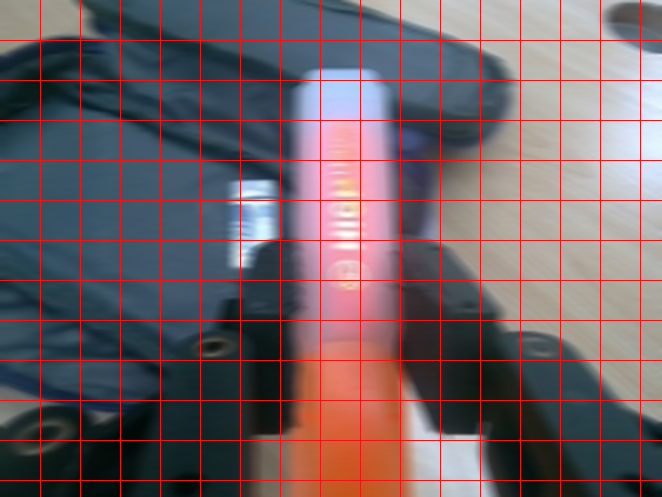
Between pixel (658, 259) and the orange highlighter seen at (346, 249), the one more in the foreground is the orange highlighter seen at (346, 249).
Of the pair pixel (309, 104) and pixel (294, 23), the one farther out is pixel (294, 23).
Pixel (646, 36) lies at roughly 0.288 m from the camera.
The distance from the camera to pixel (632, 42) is 0.281 m.
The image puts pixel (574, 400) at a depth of 0.059 m.
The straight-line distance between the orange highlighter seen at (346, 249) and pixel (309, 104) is 0.042 m.
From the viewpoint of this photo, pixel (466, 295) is 0.076 m away.
